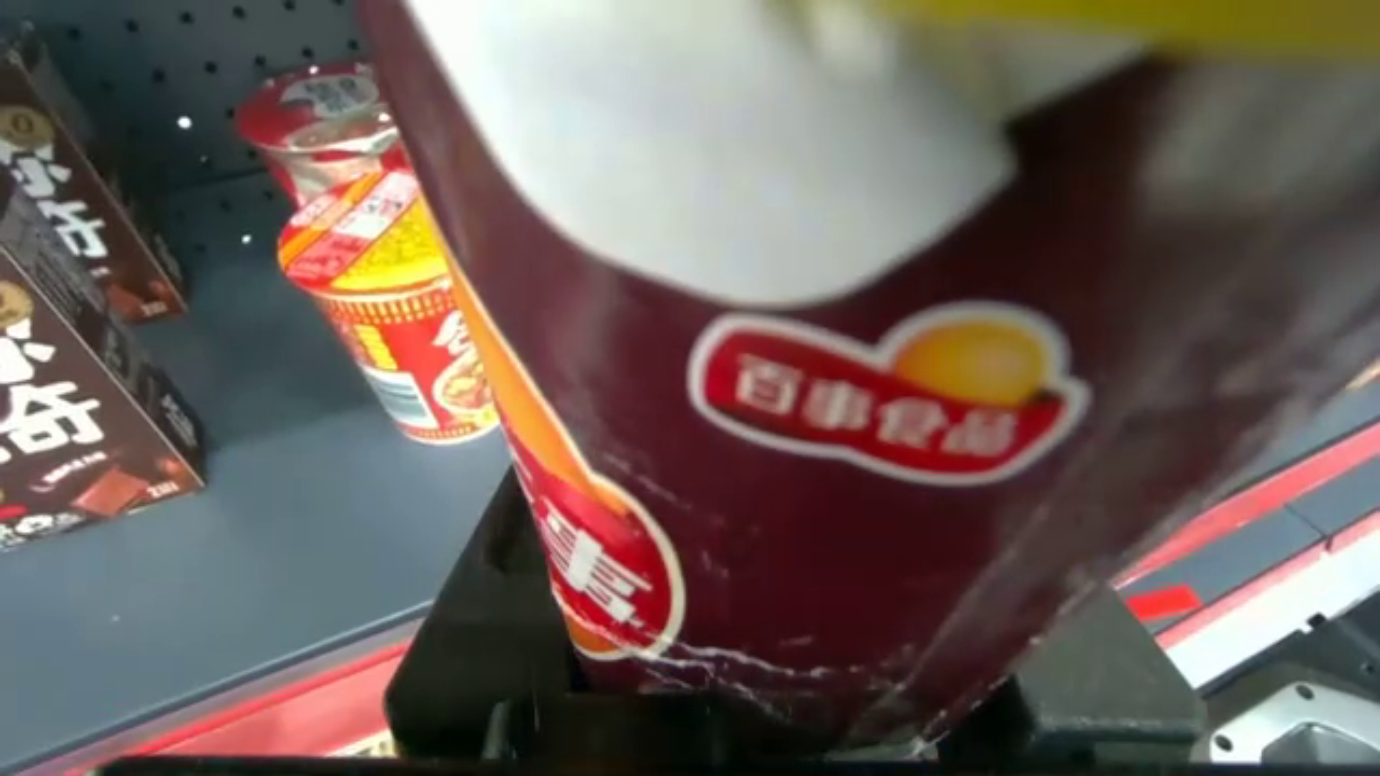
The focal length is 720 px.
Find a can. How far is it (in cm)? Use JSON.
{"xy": [361, 255], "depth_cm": 28.0}
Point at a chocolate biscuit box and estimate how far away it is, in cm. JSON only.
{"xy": [98, 423], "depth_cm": 28.2}
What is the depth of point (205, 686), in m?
0.270
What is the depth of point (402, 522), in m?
0.320
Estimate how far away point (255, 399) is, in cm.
36.6
